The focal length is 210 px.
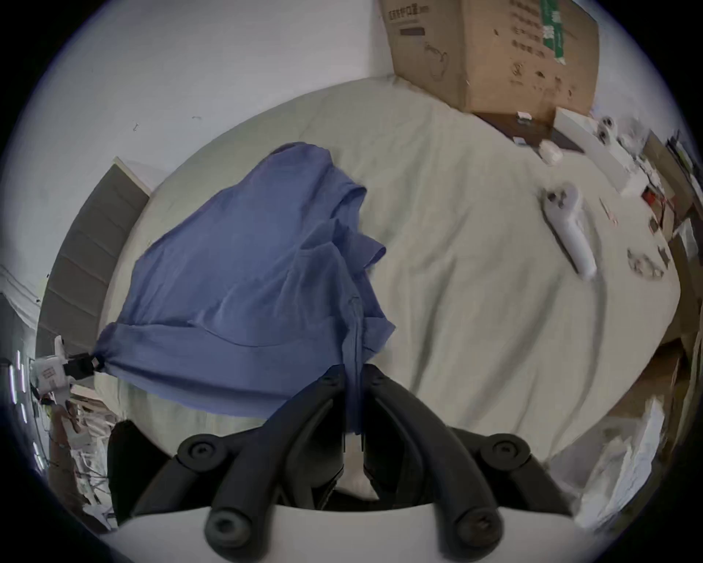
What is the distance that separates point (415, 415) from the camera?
0.203ft

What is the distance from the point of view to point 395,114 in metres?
0.352

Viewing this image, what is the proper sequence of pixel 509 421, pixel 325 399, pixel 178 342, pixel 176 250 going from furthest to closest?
pixel 176 250 > pixel 178 342 > pixel 509 421 > pixel 325 399

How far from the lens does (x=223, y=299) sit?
0.227m

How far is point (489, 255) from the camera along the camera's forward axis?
179mm

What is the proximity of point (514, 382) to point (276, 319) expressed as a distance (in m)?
0.230

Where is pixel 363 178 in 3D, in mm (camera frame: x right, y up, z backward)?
(17, 143, -265)

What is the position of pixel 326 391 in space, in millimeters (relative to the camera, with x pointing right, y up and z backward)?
(-10, -45, -78)

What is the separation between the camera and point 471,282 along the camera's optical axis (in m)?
0.173

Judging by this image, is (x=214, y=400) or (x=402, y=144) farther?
(x=402, y=144)

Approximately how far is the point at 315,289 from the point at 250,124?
83.9 centimetres

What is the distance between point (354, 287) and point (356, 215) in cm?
9.5

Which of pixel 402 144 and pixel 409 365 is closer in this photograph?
pixel 409 365

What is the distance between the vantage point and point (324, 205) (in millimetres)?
250

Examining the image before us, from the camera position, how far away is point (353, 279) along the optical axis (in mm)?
199

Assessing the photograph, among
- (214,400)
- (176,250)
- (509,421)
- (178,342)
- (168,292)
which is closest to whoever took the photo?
(509,421)

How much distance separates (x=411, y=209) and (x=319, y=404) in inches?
8.54

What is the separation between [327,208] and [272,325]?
0.499 feet

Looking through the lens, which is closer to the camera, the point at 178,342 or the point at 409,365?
the point at 409,365

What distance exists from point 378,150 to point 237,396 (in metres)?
0.385

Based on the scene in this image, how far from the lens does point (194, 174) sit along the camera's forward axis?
1.759ft

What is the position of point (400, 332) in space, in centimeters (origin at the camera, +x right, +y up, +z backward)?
(4.2, -4.3, -17.0)

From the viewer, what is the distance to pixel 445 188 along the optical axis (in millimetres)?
227
